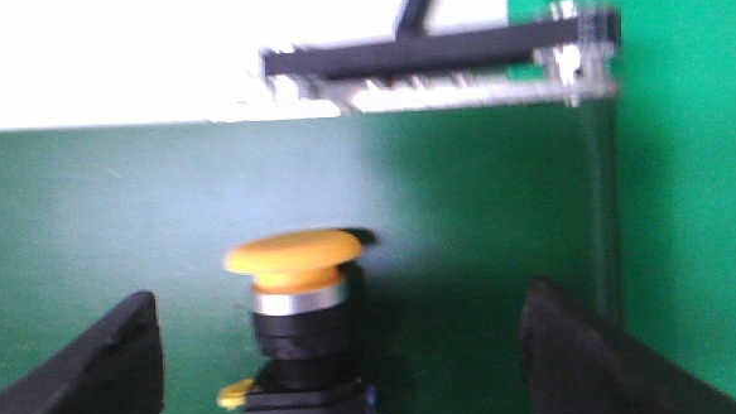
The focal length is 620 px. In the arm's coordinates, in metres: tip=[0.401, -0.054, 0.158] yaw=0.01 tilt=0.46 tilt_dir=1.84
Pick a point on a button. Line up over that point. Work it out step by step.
Button: pixel (303, 361)
Spot straight below the gripper: (380, 286)
Error right in the image ~ -0.020 m
Error up in the image ~ -0.018 m
Image right, in the arm's axes = (cos(yaw), sin(yaw)) = (cos(0.01), sin(0.01)) = (1.000, 0.010)
Image up, in the arm's axes = (-sin(yaw), cos(yaw)) = (-0.010, 1.000)
Move = error right * image right + error up * image up = -0.020 * (1.000, 0.010) + (-0.018) * (-0.010, 1.000) = (-0.020, -0.018) m
New position = tip + move = (0.401, -0.054) + (-0.020, -0.018) = (0.381, -0.072) m
Length of the move = sqrt((-0.020)**2 + (-0.018)**2) = 0.027 m
Lined up before moving (within 0.02 m)? 0.027 >= 0.02, so no
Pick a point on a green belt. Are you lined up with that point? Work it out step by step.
Green belt: pixel (89, 216)
Spot straight below the gripper: (380, 286)
Error right in the image ~ -0.093 m
Error up in the image ~ 0.024 m
Image right, in the arm's axes = (cos(yaw), sin(yaw)) = (cos(0.01), sin(0.01)) = (1.000, 0.010)
Image up, in the arm's axes = (-sin(yaw), cos(yaw)) = (-0.010, 1.000)
Move = error right * image right + error up * image up = -0.093 * (1.000, 0.010) + 0.024 * (-0.010, 1.000) = (-0.093, 0.023) m
New position = tip + move = (0.401, -0.054) + (-0.093, 0.023) = (0.308, -0.031) m
Length of the move = sqrt((-0.093)**2 + 0.023**2) = 0.096 m
Lined up (within 0.02 m)? 0.096 >= 0.02, so no
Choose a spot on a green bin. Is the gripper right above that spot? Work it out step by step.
Green bin: pixel (669, 27)
Spot straight below the gripper: (380, 286)
Error right in the image ~ 0.109 m
Error up in the image ~ 0.091 m
Image right, in the arm's axes = (cos(yaw), sin(yaw)) = (cos(0.01), sin(0.01)) = (1.000, 0.010)
Image up, in the arm's axes = (-sin(yaw), cos(yaw)) = (-0.010, 1.000)
Move = error right * image right + error up * image up = 0.109 * (1.000, 0.010) + 0.091 * (-0.010, 1.000) = (0.108, 0.092) m
New position = tip + move = (0.401, -0.054) + (0.108, 0.092) = (0.509, 0.038) m
Length of the move = sqrt(0.108**2 + 0.092**2) = 0.142 m
Lined up (within 0.02 m)? 0.142 >= 0.02, so no
